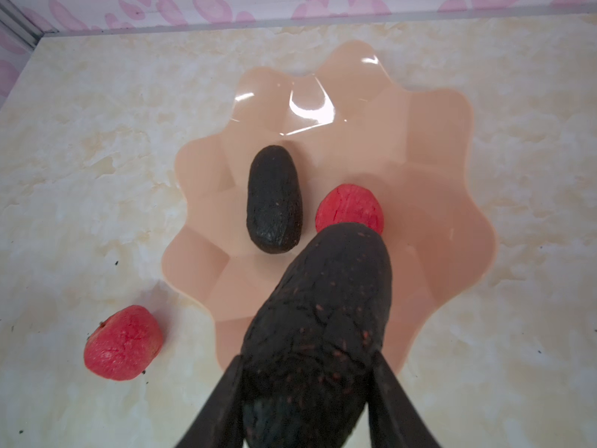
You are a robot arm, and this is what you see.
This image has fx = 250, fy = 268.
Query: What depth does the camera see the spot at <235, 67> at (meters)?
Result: The camera is separated from the spot at <235, 67> by 0.339 meters.
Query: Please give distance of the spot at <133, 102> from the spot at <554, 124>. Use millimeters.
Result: The spot at <554, 124> lies at a distance from the spot at <133, 102> of about 497 millimeters.
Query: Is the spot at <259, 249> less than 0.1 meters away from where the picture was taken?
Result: No
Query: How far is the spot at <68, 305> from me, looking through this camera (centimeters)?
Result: Relative to the camera, the spot at <68, 305> sits at a depth of 28.9 centimeters.
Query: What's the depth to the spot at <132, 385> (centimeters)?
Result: From where the picture was taken, the spot at <132, 385> is about 24.8 centimeters away.
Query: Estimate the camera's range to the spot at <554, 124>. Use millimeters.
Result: The camera is separated from the spot at <554, 124> by 230 millimeters.
